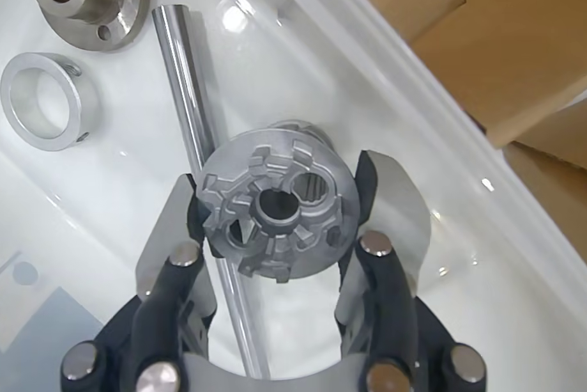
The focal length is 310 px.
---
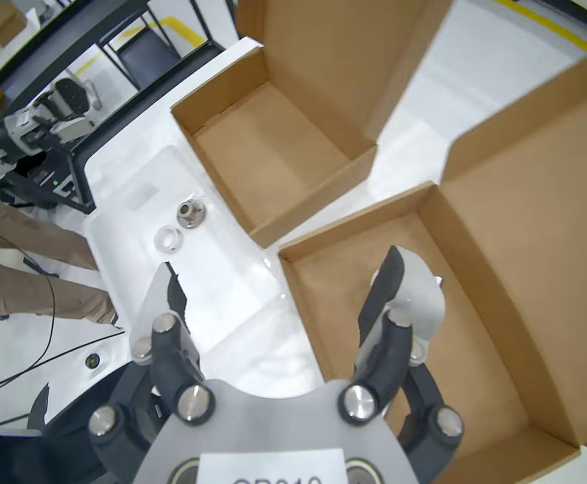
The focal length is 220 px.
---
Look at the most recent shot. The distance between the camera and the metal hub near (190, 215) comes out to 0.385 m.
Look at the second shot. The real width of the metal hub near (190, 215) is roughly 0.050 m.
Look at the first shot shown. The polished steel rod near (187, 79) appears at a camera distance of 0.144 m.
